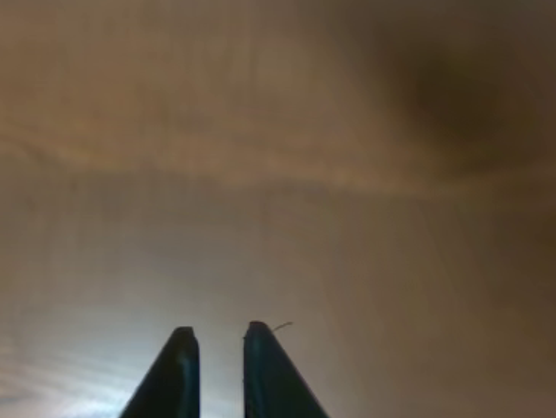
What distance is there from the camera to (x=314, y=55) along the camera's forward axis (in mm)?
397

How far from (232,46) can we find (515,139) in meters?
0.229

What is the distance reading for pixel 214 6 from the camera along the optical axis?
1.312 feet

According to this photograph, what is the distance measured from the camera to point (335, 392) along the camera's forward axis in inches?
14.55

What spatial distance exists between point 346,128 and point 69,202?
22.7cm

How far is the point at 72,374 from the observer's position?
365 millimetres

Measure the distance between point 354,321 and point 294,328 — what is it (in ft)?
0.143

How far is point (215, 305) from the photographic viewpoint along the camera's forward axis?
37.4 cm

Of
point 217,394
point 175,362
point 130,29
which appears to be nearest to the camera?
point 175,362

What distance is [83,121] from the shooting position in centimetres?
38.6

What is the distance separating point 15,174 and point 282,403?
384mm

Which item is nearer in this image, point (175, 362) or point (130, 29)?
point (175, 362)

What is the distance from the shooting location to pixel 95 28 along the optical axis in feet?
1.297

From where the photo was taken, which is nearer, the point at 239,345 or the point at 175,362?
the point at 175,362

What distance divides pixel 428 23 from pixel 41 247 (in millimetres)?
356

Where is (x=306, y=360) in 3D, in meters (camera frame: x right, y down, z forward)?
(0.019, 0.110, 0.371)

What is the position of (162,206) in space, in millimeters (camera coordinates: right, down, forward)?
(-92, -2, 381)

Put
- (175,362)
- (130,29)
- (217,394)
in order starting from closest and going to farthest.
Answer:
(175,362)
(217,394)
(130,29)

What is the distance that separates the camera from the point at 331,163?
38.8cm

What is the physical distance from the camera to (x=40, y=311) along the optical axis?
369 mm

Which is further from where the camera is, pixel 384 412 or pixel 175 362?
pixel 384 412

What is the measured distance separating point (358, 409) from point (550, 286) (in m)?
0.164

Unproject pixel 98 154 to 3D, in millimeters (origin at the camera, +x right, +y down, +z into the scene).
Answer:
(-146, -44, 384)
